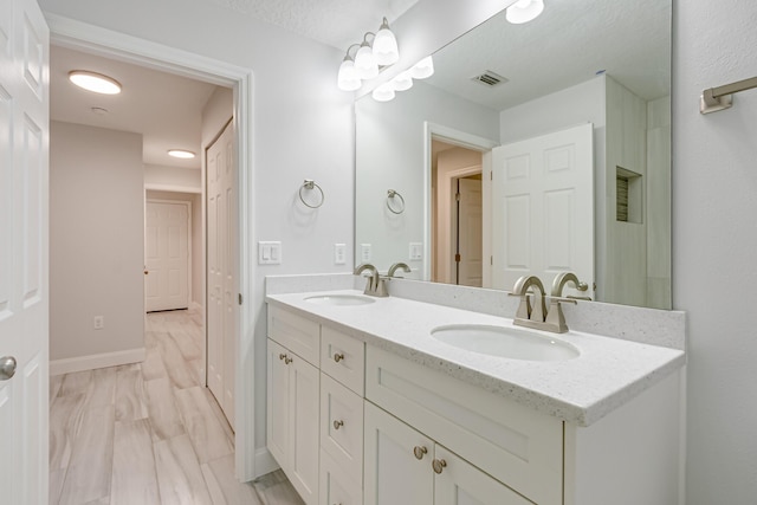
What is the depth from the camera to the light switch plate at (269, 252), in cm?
185.0
